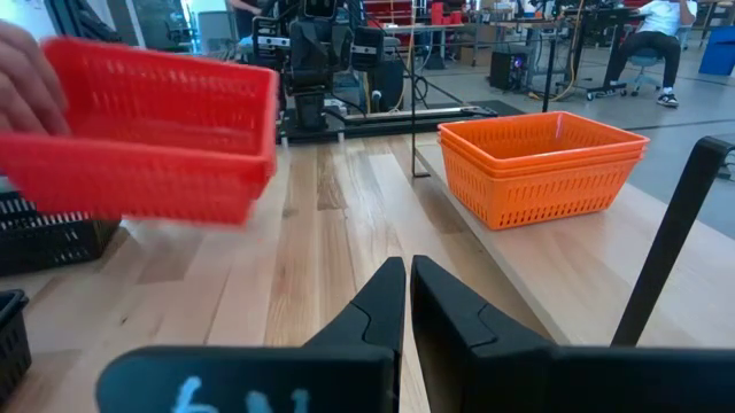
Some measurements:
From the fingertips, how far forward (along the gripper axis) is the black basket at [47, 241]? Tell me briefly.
25.1 cm forward.
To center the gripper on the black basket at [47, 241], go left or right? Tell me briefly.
Left, I think.
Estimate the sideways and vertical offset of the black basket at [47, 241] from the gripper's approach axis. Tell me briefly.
Move the gripper 35.0 cm left and 11.2 cm down.
